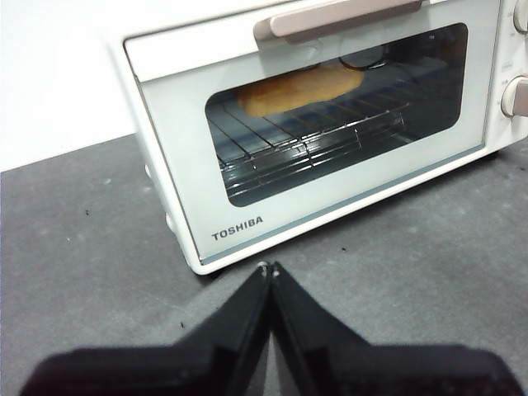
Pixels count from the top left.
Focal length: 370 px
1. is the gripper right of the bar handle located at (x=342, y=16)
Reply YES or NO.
NO
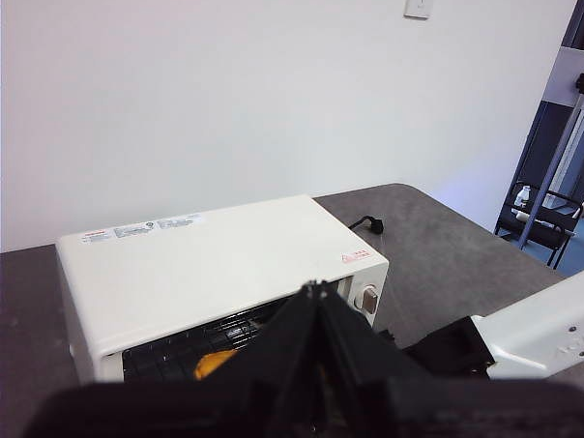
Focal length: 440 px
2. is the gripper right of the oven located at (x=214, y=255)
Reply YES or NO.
YES
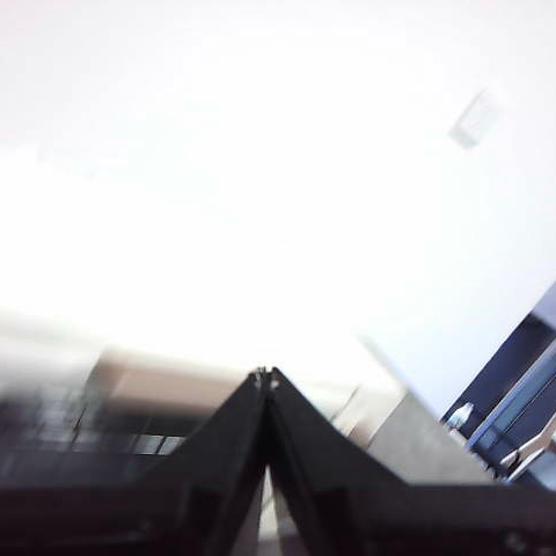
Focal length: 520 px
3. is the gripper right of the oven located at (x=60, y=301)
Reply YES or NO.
YES
